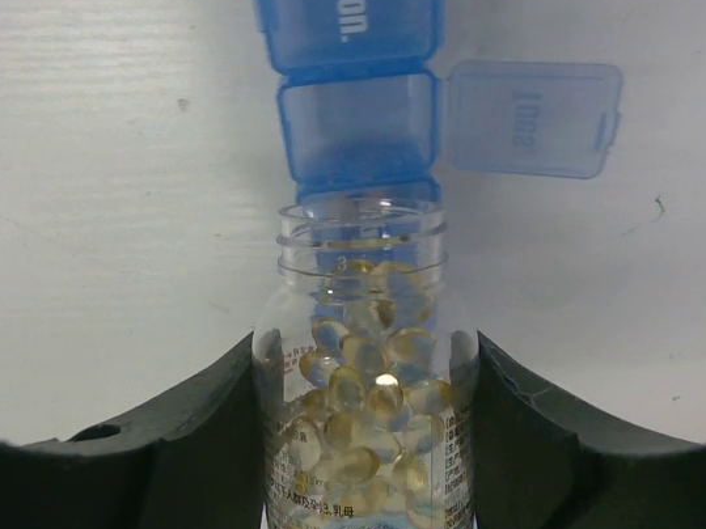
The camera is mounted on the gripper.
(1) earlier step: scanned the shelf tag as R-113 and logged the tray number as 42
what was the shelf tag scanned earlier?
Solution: the shelf tag was R-113.
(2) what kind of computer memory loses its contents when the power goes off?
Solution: volatile memory, like ram
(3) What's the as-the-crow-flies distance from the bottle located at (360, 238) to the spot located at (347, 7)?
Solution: 0.050 meters.
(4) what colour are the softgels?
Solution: yellowish gold
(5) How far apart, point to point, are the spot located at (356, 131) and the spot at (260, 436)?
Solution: 0.076 meters.
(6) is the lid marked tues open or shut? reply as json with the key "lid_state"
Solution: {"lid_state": "open"}
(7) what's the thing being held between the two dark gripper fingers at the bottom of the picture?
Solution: it's a clear plastic bottle with capsules inside.
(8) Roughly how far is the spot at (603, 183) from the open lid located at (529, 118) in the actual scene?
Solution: 0.063 meters.
